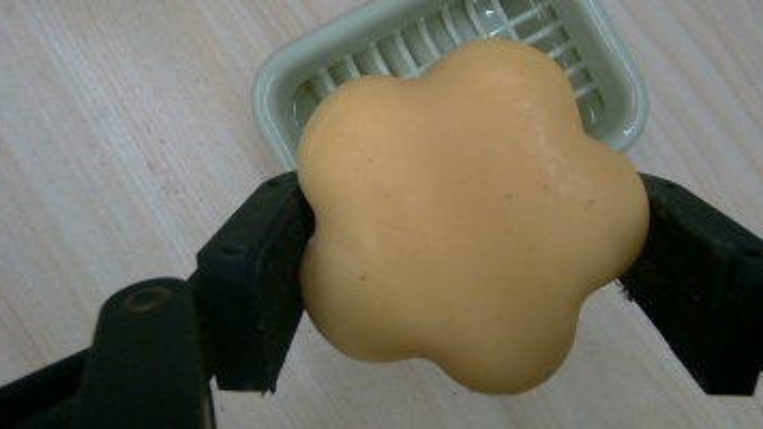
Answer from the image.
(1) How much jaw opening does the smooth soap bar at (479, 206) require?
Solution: 2.2in.
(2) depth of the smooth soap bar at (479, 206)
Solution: 2.9in.
